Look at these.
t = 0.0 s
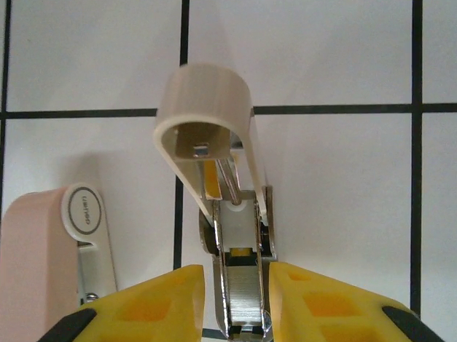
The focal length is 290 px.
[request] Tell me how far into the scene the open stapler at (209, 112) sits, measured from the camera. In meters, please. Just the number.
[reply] 0.053
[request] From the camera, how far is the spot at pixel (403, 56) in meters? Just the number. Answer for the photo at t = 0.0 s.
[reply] 0.118
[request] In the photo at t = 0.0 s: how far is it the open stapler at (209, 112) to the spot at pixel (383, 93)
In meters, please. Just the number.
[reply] 0.097
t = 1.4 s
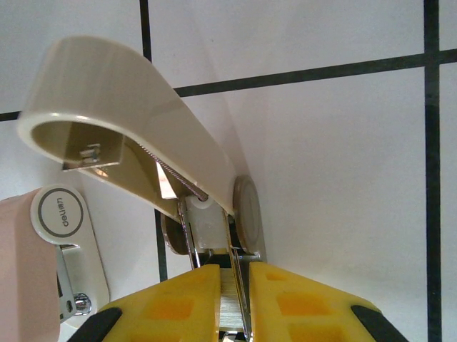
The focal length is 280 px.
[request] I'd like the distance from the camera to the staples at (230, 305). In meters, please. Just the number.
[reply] 0.095
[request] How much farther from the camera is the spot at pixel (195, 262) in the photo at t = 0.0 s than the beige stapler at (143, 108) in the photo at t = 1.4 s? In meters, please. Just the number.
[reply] 0.083
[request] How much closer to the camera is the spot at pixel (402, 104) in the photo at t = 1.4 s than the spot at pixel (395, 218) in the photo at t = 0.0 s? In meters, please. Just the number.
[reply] 0.027
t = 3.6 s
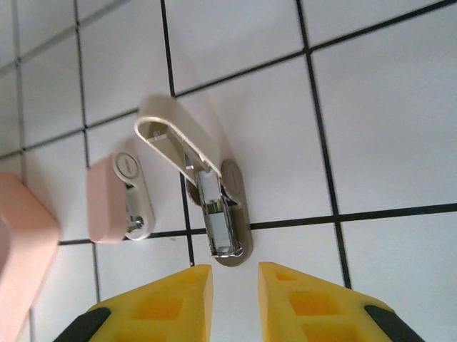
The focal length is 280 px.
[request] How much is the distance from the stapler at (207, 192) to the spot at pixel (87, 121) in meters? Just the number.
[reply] 0.150
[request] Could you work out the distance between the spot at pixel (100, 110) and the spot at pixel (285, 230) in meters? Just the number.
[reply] 0.188
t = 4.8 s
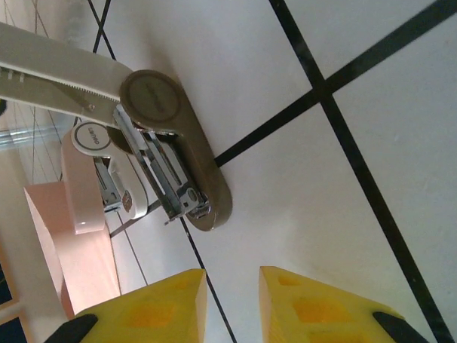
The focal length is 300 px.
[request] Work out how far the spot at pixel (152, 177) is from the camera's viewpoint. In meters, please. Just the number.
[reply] 0.120
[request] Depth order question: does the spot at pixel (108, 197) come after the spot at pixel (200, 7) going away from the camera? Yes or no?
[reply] yes
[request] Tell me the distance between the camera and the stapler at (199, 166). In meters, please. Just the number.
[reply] 0.112
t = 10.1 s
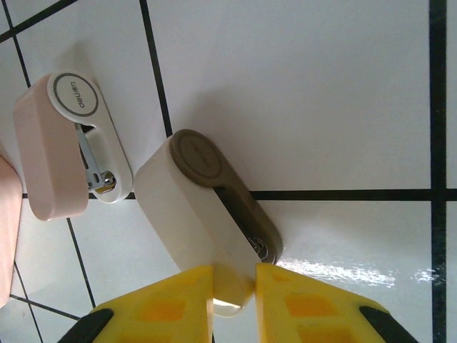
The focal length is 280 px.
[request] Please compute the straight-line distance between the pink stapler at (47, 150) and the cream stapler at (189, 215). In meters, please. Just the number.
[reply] 0.071
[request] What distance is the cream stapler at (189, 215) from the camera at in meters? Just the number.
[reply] 0.092
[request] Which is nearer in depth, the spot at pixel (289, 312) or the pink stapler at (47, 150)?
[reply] spot at pixel (289, 312)
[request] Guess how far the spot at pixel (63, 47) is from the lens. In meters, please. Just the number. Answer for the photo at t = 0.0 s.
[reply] 0.147
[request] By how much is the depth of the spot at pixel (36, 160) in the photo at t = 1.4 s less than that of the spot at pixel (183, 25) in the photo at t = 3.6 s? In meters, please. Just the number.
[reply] 0.070
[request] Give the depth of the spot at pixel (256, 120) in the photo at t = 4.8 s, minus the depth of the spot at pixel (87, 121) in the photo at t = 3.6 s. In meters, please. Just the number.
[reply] -0.158
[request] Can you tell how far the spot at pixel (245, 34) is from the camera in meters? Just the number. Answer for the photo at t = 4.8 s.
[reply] 0.088
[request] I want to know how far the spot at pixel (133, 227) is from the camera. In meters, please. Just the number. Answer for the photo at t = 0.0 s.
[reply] 0.137
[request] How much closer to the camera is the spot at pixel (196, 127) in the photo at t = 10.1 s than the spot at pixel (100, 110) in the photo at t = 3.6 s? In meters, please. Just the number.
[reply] 0.125
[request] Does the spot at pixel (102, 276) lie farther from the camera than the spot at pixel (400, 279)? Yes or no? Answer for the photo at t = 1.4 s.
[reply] yes
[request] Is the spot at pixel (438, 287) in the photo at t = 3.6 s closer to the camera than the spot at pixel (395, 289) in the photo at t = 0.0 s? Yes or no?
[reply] no
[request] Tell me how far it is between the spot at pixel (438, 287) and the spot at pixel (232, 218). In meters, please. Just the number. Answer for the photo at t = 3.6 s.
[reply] 0.110
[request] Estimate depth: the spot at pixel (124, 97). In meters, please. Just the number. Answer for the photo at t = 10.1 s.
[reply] 0.136
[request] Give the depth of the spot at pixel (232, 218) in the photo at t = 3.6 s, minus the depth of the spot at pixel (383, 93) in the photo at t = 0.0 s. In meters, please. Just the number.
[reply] 0.055
